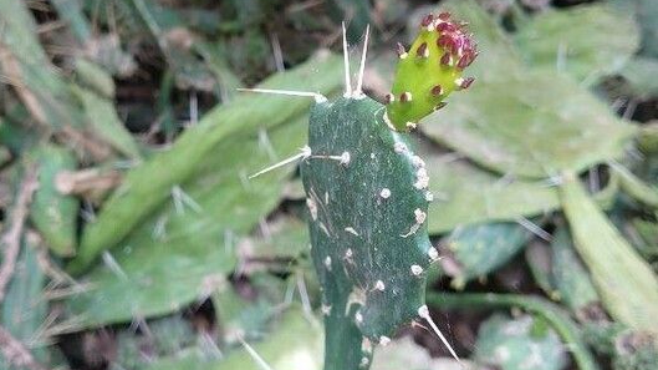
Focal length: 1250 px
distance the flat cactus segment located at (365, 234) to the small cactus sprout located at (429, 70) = 9 cm.
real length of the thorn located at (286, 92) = 3 cm.
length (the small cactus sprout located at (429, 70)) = 4 cm.
